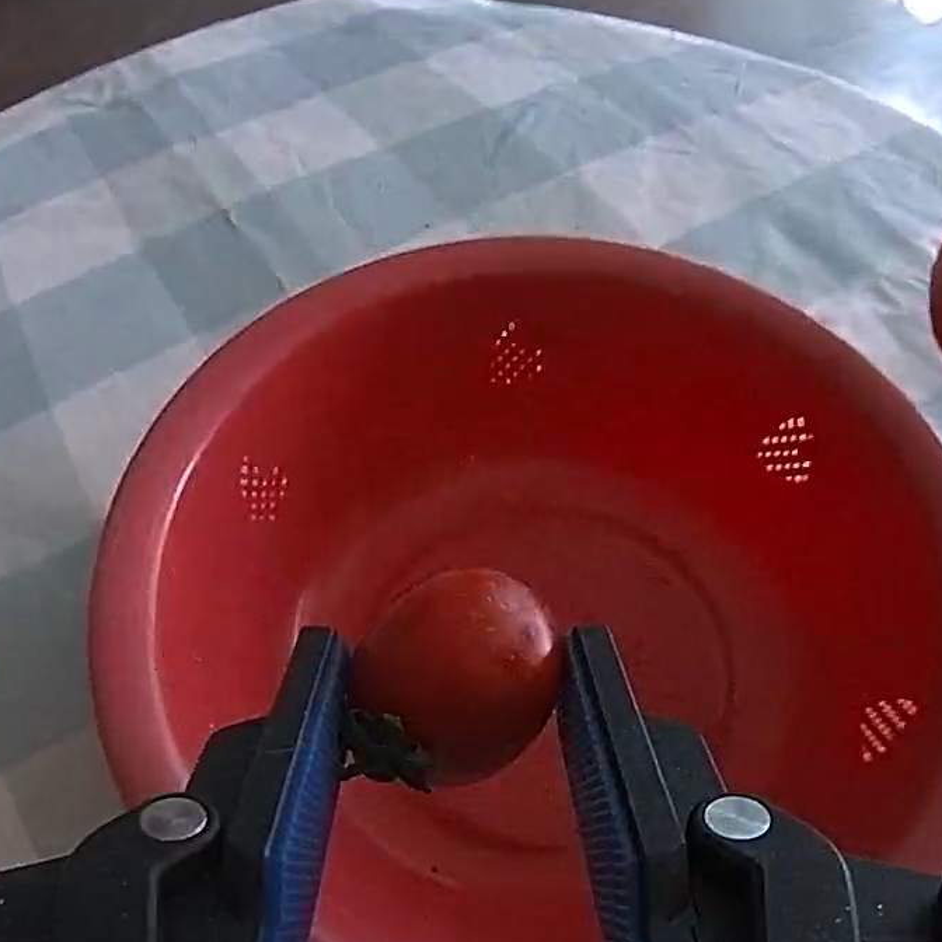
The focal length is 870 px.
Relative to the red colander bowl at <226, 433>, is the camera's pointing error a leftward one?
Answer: No.
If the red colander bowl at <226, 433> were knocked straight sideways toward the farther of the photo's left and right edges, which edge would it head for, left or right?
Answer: Right.
